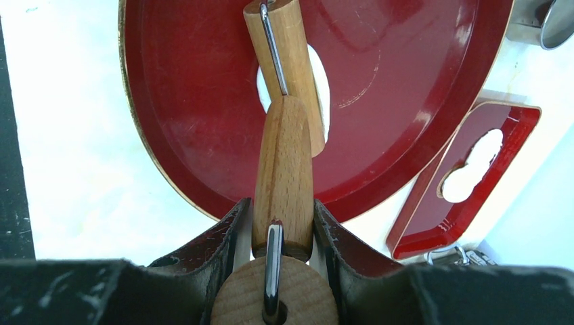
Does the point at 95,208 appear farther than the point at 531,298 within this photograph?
Yes

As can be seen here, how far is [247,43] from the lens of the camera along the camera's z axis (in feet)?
0.614

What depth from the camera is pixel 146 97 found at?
17.0 centimetres

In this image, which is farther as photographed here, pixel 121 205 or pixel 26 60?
pixel 121 205

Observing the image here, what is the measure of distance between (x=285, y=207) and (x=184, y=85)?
11.2cm

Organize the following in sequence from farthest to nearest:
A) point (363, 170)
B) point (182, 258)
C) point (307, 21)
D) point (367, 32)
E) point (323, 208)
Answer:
point (363, 170) → point (367, 32) → point (307, 21) → point (323, 208) → point (182, 258)

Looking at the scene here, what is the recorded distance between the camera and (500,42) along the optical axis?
0.826 feet

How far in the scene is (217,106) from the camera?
0.656 ft

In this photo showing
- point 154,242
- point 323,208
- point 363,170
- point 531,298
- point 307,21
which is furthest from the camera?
point 363,170

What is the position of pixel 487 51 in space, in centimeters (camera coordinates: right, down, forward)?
(18.1, -10.2, 26.1)

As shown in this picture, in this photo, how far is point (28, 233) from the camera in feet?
0.681

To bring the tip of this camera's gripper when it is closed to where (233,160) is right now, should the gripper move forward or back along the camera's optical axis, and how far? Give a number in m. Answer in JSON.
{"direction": "forward", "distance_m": 0.080}

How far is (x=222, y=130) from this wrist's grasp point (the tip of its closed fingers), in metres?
0.088

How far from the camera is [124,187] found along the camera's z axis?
0.205 meters

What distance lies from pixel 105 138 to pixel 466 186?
430mm

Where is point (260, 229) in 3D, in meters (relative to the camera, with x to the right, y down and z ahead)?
(-0.009, 0.022, 0.101)

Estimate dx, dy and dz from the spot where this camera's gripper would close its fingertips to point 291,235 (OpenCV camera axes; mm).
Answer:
(5, 3, -54)

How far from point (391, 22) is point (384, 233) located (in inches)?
10.86

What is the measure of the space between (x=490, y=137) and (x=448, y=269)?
0.429m

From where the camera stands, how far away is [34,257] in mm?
209

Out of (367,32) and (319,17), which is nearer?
(319,17)

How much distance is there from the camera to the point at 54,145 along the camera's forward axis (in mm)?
172

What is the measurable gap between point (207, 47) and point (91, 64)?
0.210 feet

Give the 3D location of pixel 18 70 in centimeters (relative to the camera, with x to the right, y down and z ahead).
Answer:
(-13.6, -4.8, 14.7)

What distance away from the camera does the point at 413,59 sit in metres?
0.253

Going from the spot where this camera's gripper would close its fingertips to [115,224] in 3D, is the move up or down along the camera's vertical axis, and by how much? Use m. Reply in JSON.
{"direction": "down", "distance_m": 0.024}

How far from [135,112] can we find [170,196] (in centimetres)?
8.7
